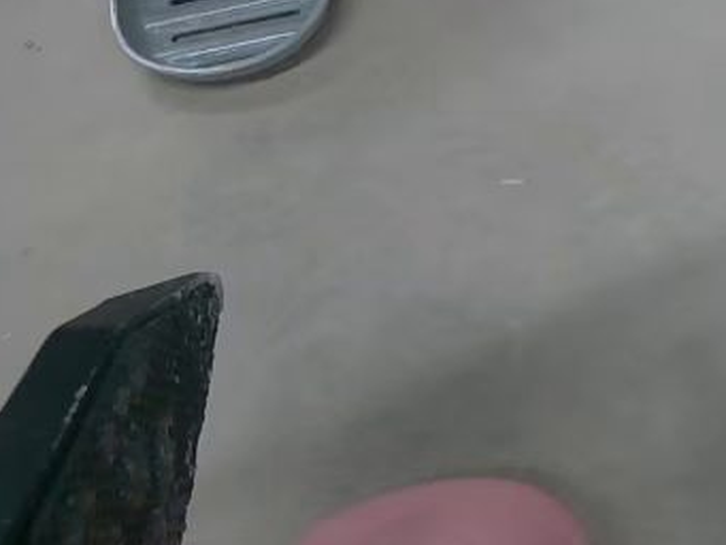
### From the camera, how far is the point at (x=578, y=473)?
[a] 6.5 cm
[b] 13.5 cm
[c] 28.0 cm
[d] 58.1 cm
[b] 13.5 cm

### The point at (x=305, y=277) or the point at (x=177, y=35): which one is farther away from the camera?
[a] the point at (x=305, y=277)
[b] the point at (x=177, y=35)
[b] the point at (x=177, y=35)

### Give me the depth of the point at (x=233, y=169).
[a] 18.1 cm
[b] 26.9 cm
[a] 18.1 cm

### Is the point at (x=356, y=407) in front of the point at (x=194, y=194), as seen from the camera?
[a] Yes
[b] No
[a] Yes

